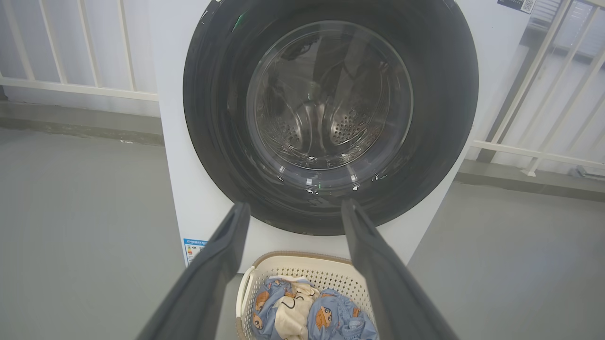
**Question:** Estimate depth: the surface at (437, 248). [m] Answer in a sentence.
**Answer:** Looking through the camera, the surface at (437, 248) is about 0.838 m away.

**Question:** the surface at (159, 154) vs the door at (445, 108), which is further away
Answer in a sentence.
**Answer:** Of the two, the surface at (159, 154) and the door at (445, 108), the farther is the surface at (159, 154).

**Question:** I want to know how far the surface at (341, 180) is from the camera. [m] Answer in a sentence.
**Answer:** In camera coordinates, the surface at (341, 180) has a depth of 0.508 m.

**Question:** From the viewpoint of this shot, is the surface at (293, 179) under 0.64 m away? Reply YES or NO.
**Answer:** YES

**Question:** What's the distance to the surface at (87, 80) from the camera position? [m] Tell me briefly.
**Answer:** The surface at (87, 80) is at a depth of 1.067 m.

